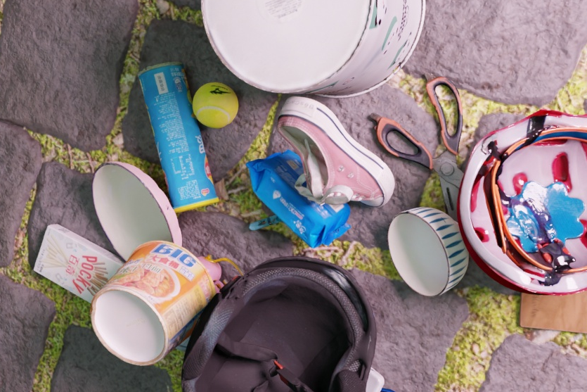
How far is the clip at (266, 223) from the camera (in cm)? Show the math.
Opposite edges: (248, 228), (279, 218)
Actual span ~ 4.7 cm
Span in the image = sqrt((279 - 248)**2 + (228 - 218)**2) = 33 px
Focal length ~ 650 px
Distance from the camera = focal length * actual span / span in the image = 650 * 4.7 / 33 = 92.6 cm
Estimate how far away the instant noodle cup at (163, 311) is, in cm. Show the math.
Opposite edges: (186, 249), (115, 356)
Actual span ~ 17.5 cm
Span in the image = sqrt((186 - 115)**2 + (356 - 249)**2) = 128 px
Distance from the camera = focal length * actual span / span in the image = 650 * 17.5 / 128 = 88.9 cm
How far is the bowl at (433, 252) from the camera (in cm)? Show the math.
Opposite edges: (427, 207), (427, 296)
Actual span ~ 11.6 cm
Span in the image = 296 - 207 = 89 px
Distance from the camera = focal length * actual span / span in the image = 650 * 11.6 / 89 = 84.7 cm
